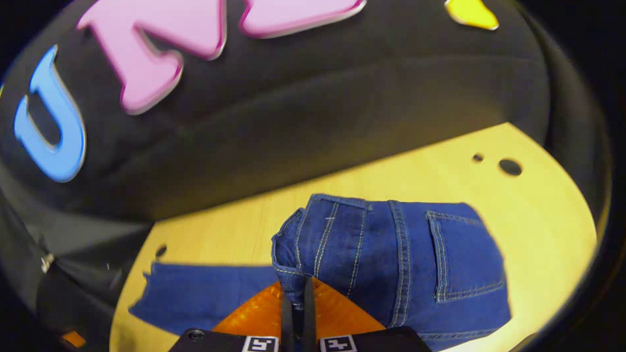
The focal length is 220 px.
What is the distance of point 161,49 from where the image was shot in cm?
16.7

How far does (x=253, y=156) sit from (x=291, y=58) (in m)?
0.189

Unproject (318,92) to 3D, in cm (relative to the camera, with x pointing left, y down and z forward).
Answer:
(-1.0, -12.7, 26.7)

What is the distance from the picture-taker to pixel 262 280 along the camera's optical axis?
291mm

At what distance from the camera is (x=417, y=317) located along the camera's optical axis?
0.147 m

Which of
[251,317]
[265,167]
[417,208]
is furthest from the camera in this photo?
[265,167]

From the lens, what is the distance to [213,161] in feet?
1.083

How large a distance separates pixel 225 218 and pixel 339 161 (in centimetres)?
28.6

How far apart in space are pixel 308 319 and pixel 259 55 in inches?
11.14

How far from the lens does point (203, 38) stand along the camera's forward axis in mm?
176

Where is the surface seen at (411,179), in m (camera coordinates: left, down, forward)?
(-0.180, 0.006, 0.354)

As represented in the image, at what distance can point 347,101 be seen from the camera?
0.930ft

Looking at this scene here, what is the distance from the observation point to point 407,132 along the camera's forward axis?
1.137 ft

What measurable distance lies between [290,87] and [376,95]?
0.412 ft

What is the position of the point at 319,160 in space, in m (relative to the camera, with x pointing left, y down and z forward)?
(-0.013, -0.032, 0.377)

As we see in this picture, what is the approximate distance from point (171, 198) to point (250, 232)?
0.669ft

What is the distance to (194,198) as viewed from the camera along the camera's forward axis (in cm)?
40.9

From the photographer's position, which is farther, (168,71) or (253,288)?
(253,288)

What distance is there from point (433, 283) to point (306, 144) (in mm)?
287

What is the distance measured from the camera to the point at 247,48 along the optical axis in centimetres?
20.2

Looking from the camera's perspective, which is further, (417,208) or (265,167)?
(265,167)

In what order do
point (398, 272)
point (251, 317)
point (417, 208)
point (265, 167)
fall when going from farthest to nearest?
point (265, 167)
point (417, 208)
point (398, 272)
point (251, 317)

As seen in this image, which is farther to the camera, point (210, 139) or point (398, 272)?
point (210, 139)
